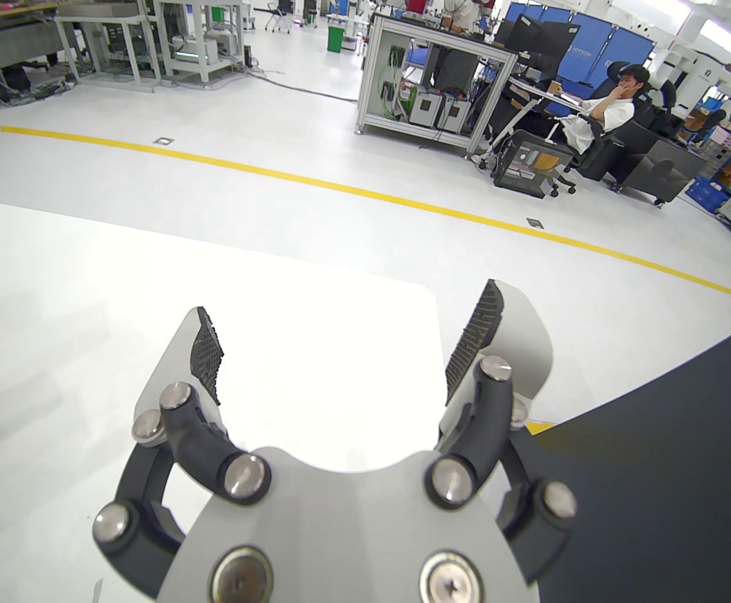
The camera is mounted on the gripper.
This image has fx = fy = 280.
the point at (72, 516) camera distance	0.21 m
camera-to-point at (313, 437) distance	0.28 m
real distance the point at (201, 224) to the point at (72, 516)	1.49 m
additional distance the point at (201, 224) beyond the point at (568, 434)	0.72 m
